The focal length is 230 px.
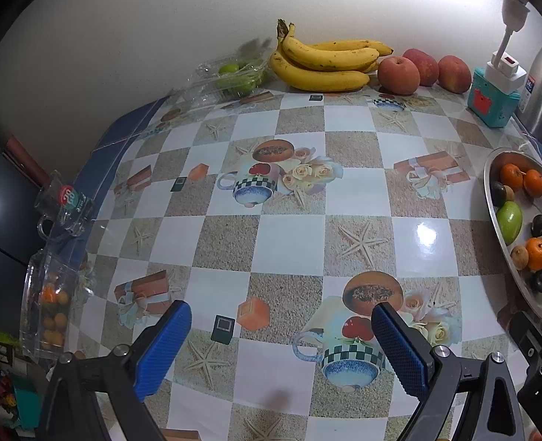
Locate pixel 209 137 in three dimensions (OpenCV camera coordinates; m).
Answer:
(-0.096, -0.130, 0.330)

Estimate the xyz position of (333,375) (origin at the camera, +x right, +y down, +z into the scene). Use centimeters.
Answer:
(4.9, 12.2, 14.5)

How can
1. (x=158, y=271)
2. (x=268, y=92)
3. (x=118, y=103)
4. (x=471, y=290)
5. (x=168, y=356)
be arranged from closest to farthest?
(x=168, y=356) → (x=471, y=290) → (x=158, y=271) → (x=268, y=92) → (x=118, y=103)

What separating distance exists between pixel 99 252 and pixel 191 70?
1.493 feet

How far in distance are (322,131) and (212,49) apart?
0.365 m

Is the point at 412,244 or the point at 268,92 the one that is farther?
the point at 268,92

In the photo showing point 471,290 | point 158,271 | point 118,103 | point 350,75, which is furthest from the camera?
point 118,103

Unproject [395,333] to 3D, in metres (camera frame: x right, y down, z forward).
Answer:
(0.052, 0.046, 0.076)

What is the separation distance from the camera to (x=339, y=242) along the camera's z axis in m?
0.202

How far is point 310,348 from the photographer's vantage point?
161 millimetres

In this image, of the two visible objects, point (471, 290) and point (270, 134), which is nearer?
point (471, 290)

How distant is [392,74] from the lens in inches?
10.47

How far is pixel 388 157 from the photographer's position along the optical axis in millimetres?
235

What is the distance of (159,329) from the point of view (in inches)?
3.09

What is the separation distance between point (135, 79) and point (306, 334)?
0.706 meters

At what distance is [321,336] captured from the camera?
6.45 inches

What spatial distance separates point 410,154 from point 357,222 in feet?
0.393

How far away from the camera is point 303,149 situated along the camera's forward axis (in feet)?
0.887

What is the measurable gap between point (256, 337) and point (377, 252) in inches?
5.14

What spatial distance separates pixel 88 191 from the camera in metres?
0.389

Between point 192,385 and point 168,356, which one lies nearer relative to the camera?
point 168,356

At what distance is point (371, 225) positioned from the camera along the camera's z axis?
203 mm
